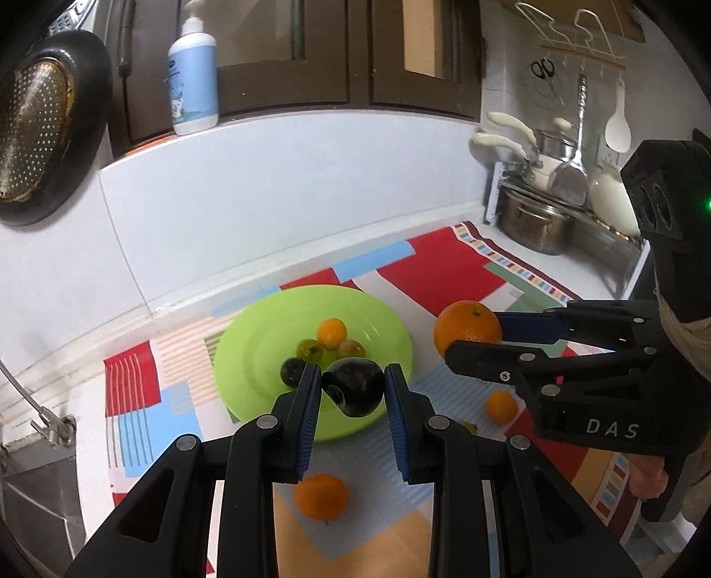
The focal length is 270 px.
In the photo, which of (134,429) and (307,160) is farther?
(307,160)

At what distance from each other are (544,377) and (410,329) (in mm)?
246

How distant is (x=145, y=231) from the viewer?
0.24 m

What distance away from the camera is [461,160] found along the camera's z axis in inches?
18.82

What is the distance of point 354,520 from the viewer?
6.49 inches

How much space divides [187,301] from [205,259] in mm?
62

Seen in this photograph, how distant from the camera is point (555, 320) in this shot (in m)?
0.13

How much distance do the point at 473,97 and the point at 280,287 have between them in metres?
0.62

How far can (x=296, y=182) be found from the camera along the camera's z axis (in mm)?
331

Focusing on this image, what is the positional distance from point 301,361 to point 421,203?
37.8 centimetres

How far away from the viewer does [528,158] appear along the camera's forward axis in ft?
1.49

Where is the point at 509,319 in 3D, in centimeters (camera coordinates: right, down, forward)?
(9.7, 1.1, 14.9)

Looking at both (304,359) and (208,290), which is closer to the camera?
(304,359)

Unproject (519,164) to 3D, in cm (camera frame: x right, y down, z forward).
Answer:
(41.5, -33.9, 52.0)

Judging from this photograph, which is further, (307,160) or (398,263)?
(398,263)

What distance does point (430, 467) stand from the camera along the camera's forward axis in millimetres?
64

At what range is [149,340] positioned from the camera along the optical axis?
0.955 ft
